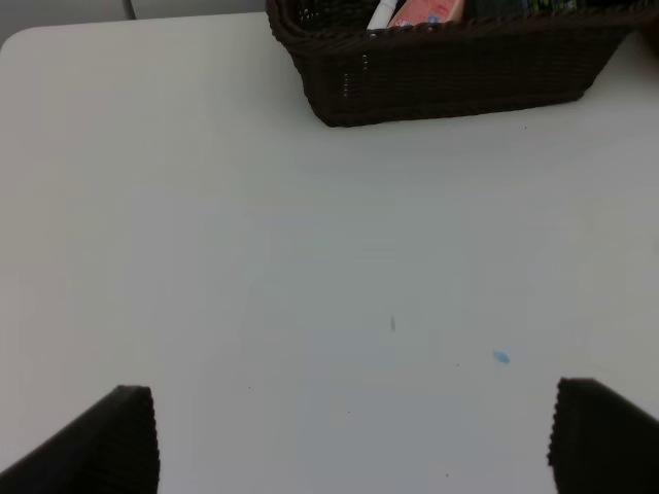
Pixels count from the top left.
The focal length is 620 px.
Question: From the fingertips, how would one move along the gripper's axes to arrive at the dark brown basket at (513, 62)? [cm] Digits only. Count right and up and forward as positive.
Answer: 13.9, 1.8, 41.0

